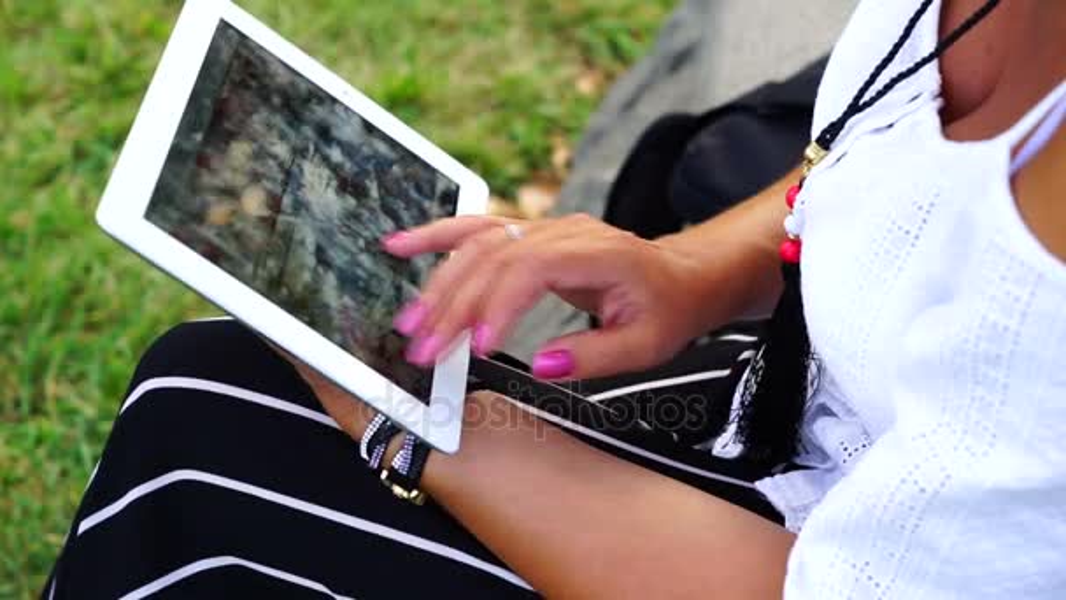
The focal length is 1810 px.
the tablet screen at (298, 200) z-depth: 96.9 centimeters.
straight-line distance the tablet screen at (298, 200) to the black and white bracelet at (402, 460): 15.1 centimeters.
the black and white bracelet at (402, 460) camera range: 98.2 centimeters.
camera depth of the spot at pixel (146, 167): 89.6 centimeters.
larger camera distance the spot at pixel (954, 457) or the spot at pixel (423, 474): The spot at pixel (423, 474).
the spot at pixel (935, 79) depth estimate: 92.8 centimeters.
